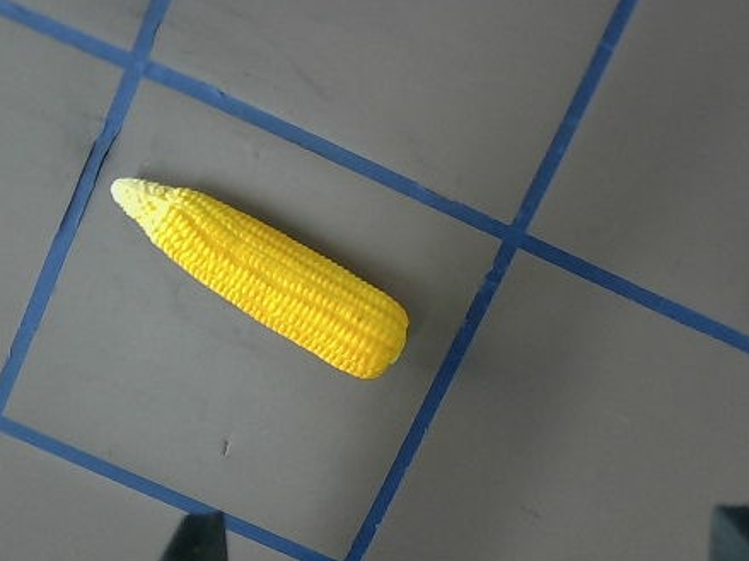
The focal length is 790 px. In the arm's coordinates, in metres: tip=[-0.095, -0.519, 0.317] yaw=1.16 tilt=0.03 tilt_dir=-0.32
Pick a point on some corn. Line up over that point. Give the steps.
Corn: pixel (290, 289)
Going straight down, the gripper lands at: (420, 270)
Offset right in the picture ~ -0.071 m
Offset up in the picture ~ -0.002 m
Picture right, in the arm's axes = (cos(yaw), sin(yaw)) = (cos(1.16), sin(1.16)) = (0.399, 0.917)
Picture up, in the arm's axes = (-sin(yaw), cos(yaw)) = (-0.917, 0.399)
Move = offset right * picture right + offset up * picture up = -0.071 * (0.399, 0.917) + (-0.002) * (-0.917, 0.399) = (-0.026, -0.066) m
Target = tip + move = (-0.095, -0.519) + (-0.026, -0.066) = (-0.121, -0.585) m
Length of the move = sqrt((-0.026)**2 + (-0.066)**2) = 0.071 m
Lined up before the move (within 0.02 m)? 0.071 >= 0.02, so no
